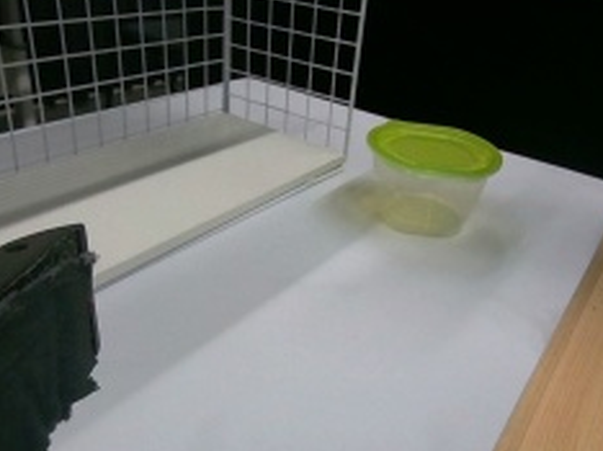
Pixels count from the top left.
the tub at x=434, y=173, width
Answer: About 8.1 cm, judging by the image.
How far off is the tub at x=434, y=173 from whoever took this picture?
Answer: That's 39.2 cm.
